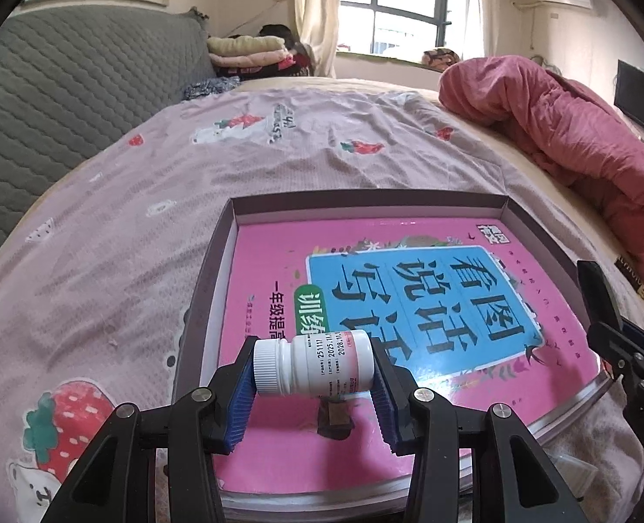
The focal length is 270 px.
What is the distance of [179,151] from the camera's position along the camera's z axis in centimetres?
38.8

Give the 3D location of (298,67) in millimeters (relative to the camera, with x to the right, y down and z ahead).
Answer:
(-152, -1330, 1482)

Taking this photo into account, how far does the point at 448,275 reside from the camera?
7.74 inches

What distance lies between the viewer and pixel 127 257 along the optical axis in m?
0.197

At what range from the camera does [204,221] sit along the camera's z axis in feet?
0.797

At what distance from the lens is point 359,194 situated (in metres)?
0.240

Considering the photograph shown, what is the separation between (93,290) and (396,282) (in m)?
0.249

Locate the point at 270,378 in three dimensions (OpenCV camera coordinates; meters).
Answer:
(-0.019, 0.043, 0.092)

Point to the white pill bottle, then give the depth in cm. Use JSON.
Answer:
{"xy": [316, 363], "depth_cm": 9.5}

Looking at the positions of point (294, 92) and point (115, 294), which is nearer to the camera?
point (115, 294)

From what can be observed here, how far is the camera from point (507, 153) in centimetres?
54.4

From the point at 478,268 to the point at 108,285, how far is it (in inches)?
12.36

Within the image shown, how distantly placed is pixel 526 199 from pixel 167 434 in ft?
1.572

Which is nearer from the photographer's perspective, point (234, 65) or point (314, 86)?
point (314, 86)

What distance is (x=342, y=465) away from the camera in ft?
0.330

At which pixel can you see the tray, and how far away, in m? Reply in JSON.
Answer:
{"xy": [216, 289], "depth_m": 0.167}

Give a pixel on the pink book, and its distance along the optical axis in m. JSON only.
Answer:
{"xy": [407, 324], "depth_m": 0.163}

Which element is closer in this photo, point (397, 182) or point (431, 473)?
point (431, 473)

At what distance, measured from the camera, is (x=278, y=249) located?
0.706 feet

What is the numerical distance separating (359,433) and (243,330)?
0.092 meters
